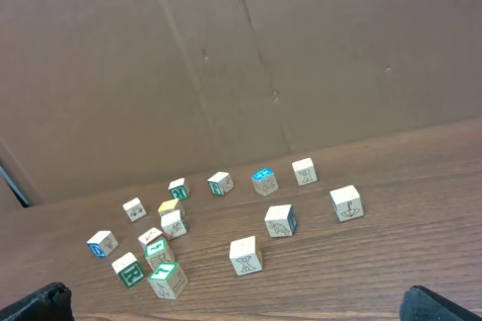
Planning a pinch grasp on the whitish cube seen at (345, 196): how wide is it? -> 33 mm wide.
